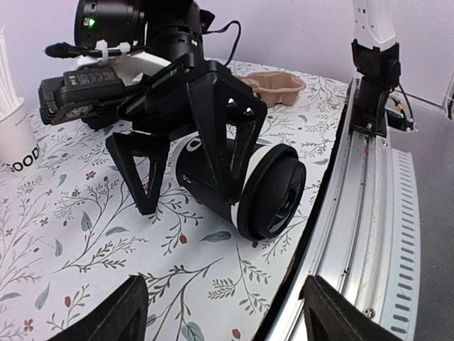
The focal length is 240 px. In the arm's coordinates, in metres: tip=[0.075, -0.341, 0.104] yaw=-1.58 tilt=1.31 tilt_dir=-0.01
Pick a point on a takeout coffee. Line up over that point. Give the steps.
Takeout coffee: at (273, 187)
Spot straight below the gripper: (226, 332)
Gap right in the picture ≈ 0.036 m
Gap up in the picture ≈ 0.089 m
Picture right, in the arm's axes = (cos(yaw), sin(yaw)) = (cos(-1.58), sin(-1.58)) = (-0.009, -1.000)
Picture up, in the arm's axes = (-sin(yaw), cos(yaw)) = (1.000, -0.009)
Move = gap right · picture right + gap up · picture up = 0.036 · (-0.009, -1.000) + 0.089 · (1.000, -0.009) = (0.089, -0.037) m
Goal = tip + move = (0.075, -0.341) + (0.089, -0.037) = (0.164, -0.378) m
Distance to move = √(0.089² + (-0.037)²) = 0.096 m
Lined up before moving (within 0.02 m)? 0.096 ≥ 0.02, so no
